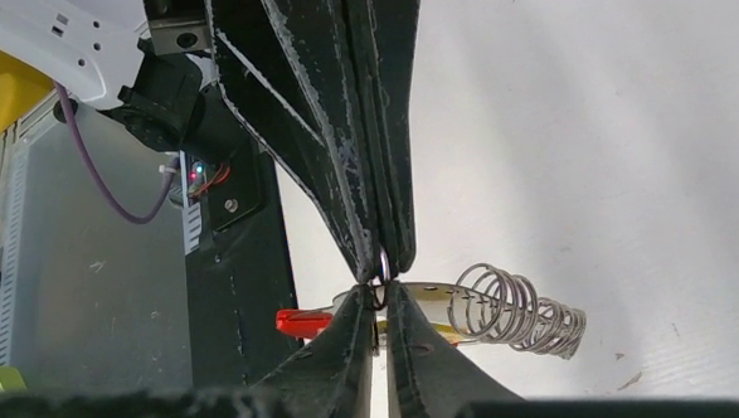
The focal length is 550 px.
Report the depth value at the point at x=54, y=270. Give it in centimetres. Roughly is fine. 72
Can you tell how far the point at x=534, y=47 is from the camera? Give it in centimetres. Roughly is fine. 44
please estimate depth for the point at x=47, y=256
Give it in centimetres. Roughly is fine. 74
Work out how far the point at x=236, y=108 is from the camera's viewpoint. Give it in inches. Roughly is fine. 7
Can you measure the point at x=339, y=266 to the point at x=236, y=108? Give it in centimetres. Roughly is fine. 32
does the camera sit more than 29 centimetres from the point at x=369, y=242 no
